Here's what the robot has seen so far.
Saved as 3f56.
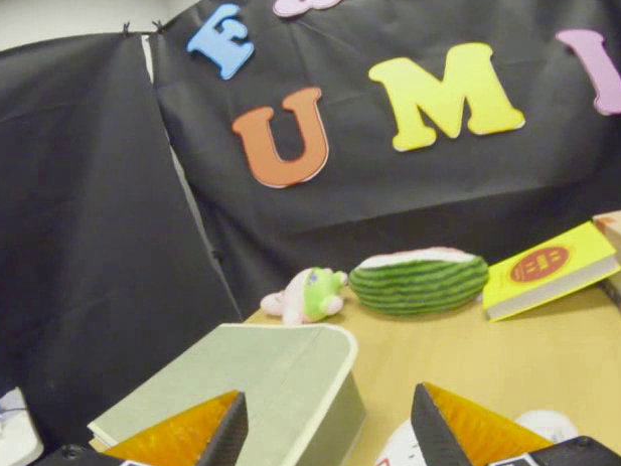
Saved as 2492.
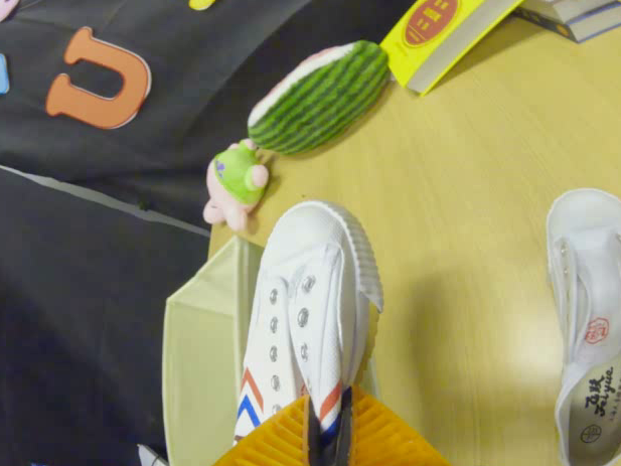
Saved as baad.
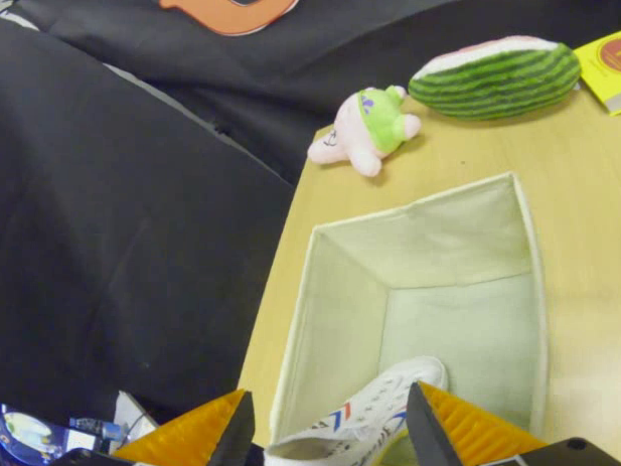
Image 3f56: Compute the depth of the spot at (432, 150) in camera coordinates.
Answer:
Maybe 829 mm.
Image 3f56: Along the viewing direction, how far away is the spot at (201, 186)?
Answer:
1183 mm or so.
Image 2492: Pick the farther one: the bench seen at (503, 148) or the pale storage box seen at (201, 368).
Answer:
the pale storage box
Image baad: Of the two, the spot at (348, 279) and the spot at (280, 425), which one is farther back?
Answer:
That would be the spot at (348, 279).
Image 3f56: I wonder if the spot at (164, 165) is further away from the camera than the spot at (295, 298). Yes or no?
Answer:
Yes.
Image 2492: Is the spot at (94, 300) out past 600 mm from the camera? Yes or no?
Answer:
Yes.
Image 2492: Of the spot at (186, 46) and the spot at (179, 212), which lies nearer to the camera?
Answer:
The spot at (186, 46) is closer to the camera.
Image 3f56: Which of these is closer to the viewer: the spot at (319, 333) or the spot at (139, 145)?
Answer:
The spot at (319, 333) is closest.
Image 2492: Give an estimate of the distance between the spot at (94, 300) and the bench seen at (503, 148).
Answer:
Around 1137 mm.
